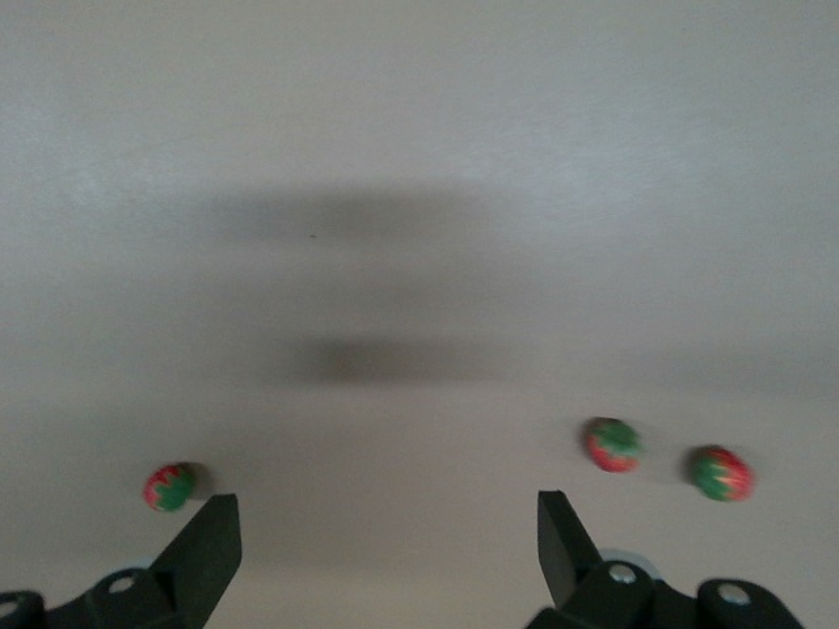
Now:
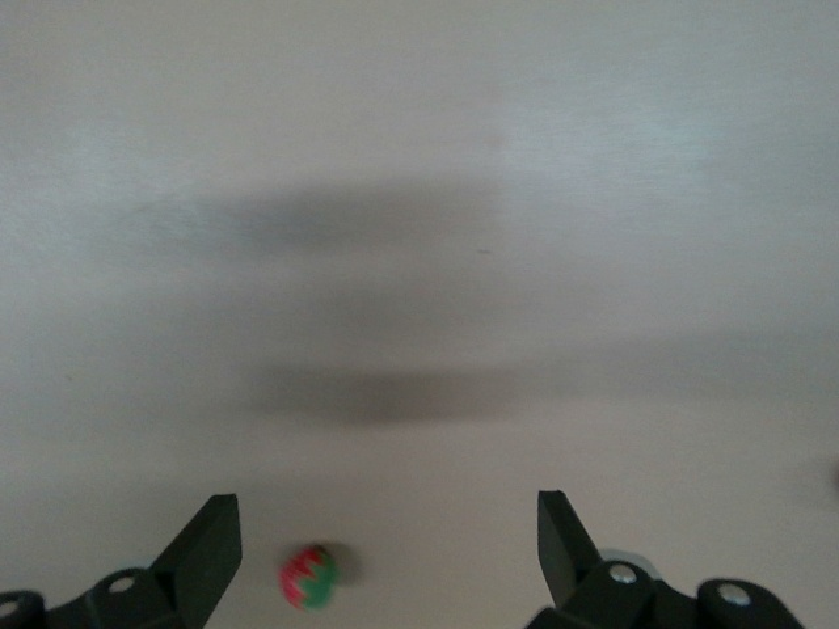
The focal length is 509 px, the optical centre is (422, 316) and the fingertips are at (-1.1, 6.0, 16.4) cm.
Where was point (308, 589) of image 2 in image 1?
[162, 492]
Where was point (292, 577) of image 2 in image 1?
[152, 483]
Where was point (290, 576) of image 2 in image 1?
[151, 483]
